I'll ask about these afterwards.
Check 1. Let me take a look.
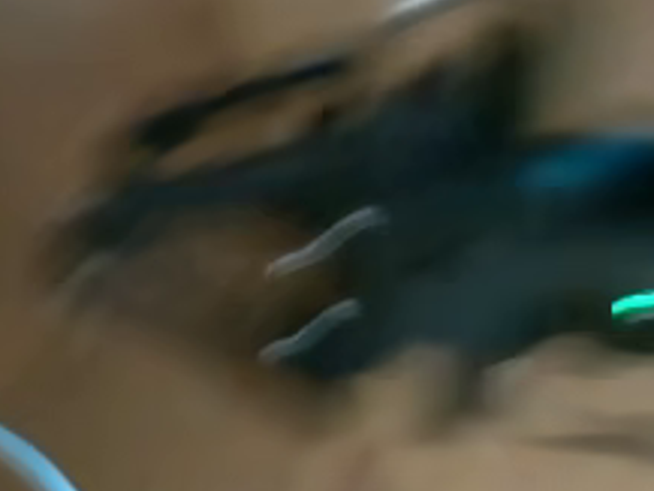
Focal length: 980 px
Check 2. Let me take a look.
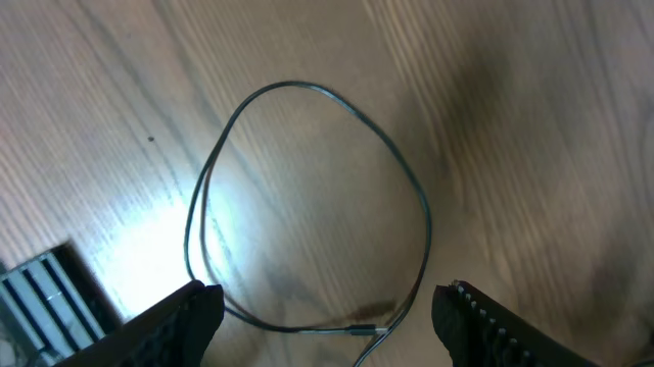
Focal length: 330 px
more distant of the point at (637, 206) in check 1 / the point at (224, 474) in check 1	the point at (224, 474) in check 1
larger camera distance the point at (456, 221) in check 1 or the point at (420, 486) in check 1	the point at (420, 486) in check 1
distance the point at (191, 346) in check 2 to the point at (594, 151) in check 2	18 in
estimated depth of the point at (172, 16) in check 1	34 in
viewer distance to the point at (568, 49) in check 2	15 in
